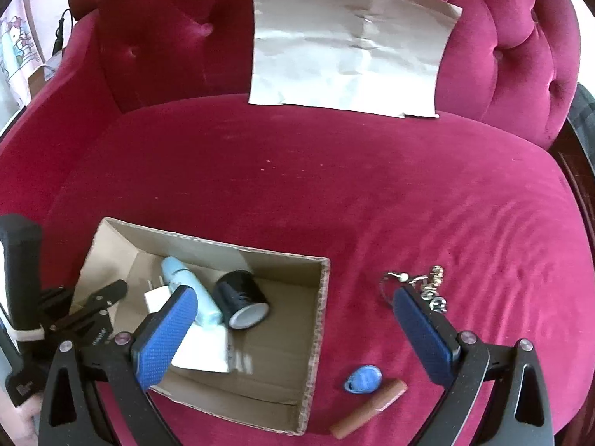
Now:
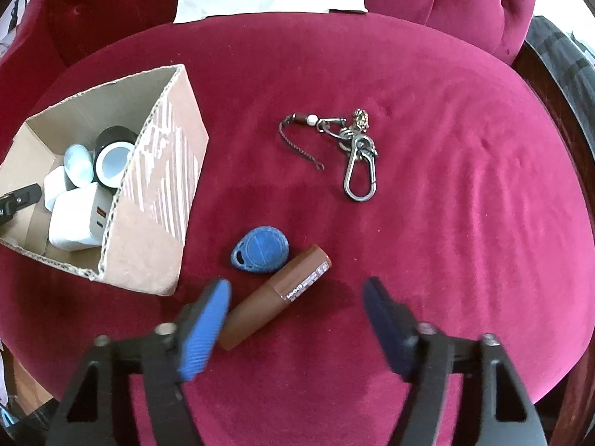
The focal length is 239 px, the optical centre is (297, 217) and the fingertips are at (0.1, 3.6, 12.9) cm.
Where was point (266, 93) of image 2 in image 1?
[364, 239]
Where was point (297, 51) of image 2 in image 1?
[385, 178]
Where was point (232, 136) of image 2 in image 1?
[340, 285]
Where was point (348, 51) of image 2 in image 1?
[428, 183]
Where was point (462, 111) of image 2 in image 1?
[508, 244]
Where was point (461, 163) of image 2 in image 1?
[498, 297]
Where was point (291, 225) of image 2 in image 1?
[384, 361]
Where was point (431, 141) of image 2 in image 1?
[482, 283]
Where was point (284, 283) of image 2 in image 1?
[377, 401]
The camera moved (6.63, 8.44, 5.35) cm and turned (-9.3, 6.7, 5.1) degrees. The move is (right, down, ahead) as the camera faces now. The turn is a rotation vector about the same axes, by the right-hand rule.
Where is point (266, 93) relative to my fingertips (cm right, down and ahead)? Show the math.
Same point in image 1: (364, 239)
Lens distortion: too large to triangulate
Depth by eye ≈ 18.1 cm
Right of the camera ≈ -2.6 cm
Down from the camera ≈ -10.5 cm
Offset = (right, down, depth) - fingertips = (-2.6, -10.5, 18.1) - (0.1, 3.6, 12.9) = (-2.7, -14.1, 5.2) cm
Would closing now pinch that exact spot? no
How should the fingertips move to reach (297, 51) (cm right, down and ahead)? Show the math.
Same point in image 1: (385, 178)
Lens distortion: too large to triangulate
Depth by eye ≈ 20.6 cm
Right of the camera ≈ 0.1 cm
Down from the camera ≈ -17.5 cm
Offset = (right, down, depth) - fingertips = (0.1, -17.5, 20.6) - (0.1, 3.6, 12.9) = (0.0, -21.1, 7.7) cm
Would closing now pinch that exact spot? no
